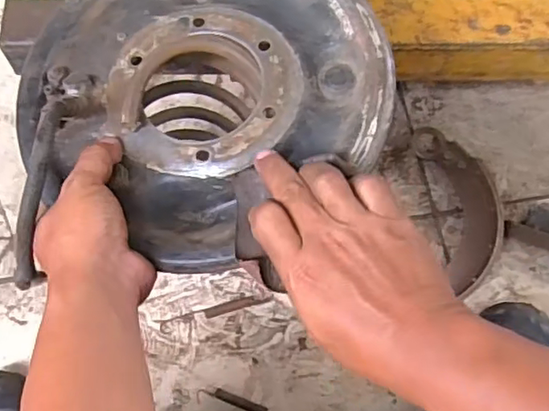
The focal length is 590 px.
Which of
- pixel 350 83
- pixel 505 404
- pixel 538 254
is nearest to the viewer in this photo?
pixel 505 404

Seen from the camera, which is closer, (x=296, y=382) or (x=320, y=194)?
(x=320, y=194)

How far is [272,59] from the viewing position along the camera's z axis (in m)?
0.434

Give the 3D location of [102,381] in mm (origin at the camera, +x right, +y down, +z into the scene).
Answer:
(-84, 86, 289)

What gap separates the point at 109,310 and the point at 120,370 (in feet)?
0.117

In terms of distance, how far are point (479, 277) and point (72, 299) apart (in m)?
0.506

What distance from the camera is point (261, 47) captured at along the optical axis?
1.435ft

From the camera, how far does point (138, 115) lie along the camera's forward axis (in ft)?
1.349

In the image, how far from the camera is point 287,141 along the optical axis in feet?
1.373

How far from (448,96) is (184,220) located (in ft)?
1.632

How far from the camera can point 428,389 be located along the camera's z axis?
11.78 inches

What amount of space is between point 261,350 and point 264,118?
33.5 cm

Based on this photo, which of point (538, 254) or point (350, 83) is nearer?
point (350, 83)

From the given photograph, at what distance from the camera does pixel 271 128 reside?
415mm

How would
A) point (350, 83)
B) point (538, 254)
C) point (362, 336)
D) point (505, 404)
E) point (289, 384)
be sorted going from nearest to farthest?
1. point (505, 404)
2. point (362, 336)
3. point (350, 83)
4. point (289, 384)
5. point (538, 254)

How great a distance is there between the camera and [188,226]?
40.7cm

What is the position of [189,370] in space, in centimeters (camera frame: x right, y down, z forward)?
(-9.5, 18.2, 65.8)

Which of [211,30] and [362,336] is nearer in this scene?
[362,336]

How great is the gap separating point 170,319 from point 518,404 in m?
0.458

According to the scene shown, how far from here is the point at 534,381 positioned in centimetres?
27.4

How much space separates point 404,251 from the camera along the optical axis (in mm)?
331

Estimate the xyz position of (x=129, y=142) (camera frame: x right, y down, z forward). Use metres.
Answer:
(-0.105, -0.046, 0.422)

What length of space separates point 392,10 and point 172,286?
1.267ft
